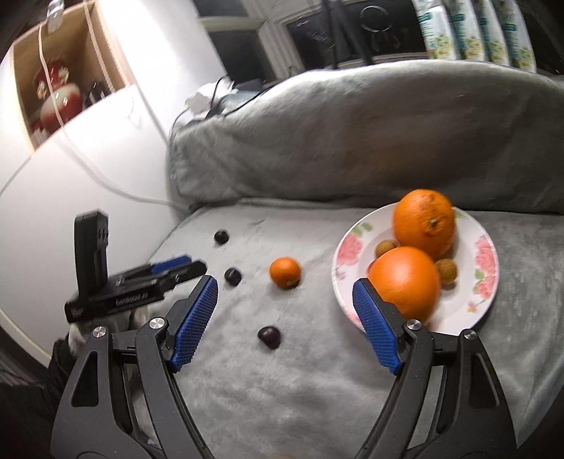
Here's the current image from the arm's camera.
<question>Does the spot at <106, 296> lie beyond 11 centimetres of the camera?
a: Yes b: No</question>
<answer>a</answer>
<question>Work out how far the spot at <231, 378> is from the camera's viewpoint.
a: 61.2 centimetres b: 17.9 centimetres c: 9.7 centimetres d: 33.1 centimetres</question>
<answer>b</answer>
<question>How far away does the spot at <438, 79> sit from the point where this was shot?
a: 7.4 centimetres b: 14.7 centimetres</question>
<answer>b</answer>
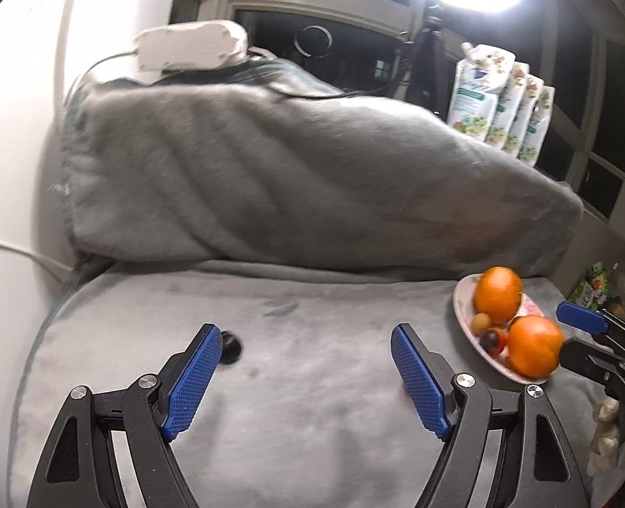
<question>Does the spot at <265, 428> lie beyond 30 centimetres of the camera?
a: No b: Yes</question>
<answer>a</answer>
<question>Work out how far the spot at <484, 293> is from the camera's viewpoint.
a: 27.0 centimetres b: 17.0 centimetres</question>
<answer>a</answer>
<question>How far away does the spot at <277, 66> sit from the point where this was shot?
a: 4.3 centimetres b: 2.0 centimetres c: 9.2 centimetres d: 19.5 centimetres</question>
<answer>d</answer>
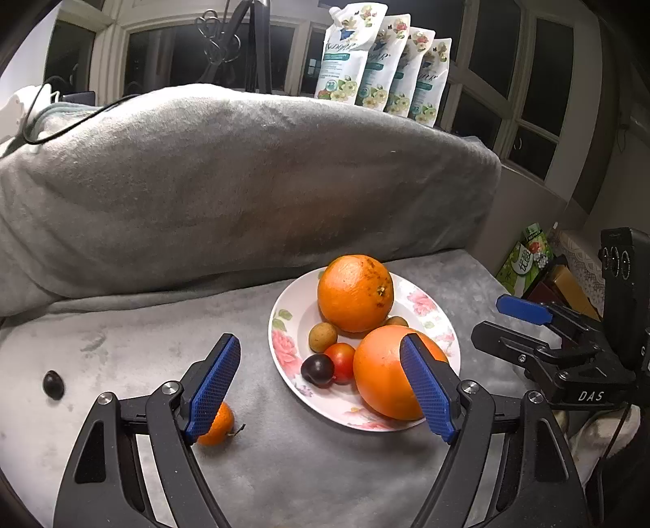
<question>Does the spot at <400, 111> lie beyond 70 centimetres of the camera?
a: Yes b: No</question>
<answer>b</answer>
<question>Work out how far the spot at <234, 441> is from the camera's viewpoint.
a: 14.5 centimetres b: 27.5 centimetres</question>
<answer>a</answer>
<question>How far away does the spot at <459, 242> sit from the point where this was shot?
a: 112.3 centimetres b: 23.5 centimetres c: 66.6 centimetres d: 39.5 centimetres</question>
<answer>d</answer>
